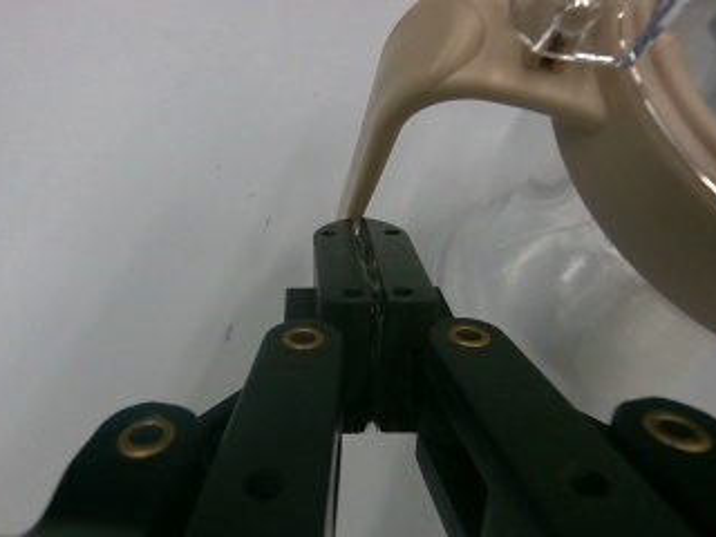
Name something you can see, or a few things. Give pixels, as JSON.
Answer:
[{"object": "ring", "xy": [656, 224]}]

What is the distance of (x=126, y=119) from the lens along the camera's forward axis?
16.0 centimetres

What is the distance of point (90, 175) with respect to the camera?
0.494ft

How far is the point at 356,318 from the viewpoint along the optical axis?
8.4 cm

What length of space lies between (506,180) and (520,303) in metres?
0.044

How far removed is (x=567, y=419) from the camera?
0.199 feet

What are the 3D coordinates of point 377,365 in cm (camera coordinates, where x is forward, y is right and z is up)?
(8.6, 0.3, -1.7)

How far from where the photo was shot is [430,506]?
0.125 meters

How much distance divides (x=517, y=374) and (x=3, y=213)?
6.08 inches

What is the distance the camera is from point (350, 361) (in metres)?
0.085

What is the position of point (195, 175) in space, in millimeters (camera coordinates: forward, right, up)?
(155, -53, 30)

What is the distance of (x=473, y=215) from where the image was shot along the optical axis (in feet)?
0.529

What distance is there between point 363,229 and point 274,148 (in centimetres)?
6.1

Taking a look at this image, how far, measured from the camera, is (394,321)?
8.3 cm

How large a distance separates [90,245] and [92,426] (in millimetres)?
54

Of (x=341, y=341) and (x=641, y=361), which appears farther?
(x=641, y=361)

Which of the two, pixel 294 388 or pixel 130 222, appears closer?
pixel 294 388
